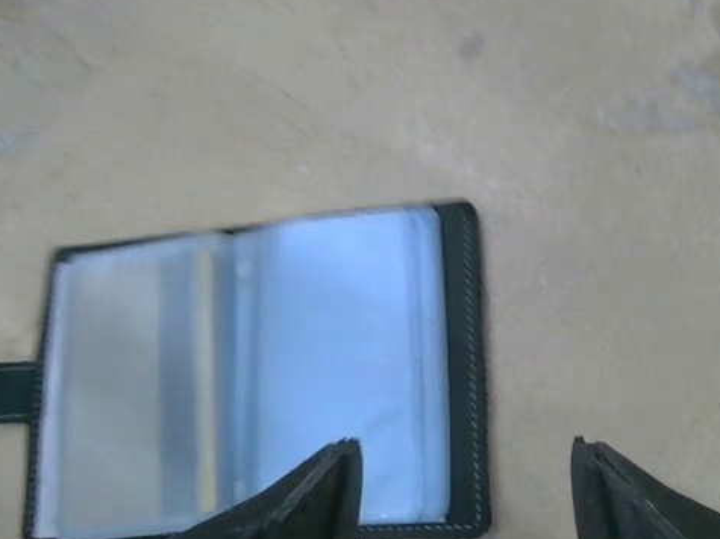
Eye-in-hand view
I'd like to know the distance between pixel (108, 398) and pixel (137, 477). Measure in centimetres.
Roughly 2.9 cm

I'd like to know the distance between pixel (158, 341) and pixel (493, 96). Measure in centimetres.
Roughly 14.0 cm

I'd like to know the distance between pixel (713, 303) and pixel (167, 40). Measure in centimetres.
Roughly 22.5 cm

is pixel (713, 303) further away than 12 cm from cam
Yep

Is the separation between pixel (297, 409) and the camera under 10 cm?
Nope

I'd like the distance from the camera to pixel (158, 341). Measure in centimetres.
Roughly 23.2 cm

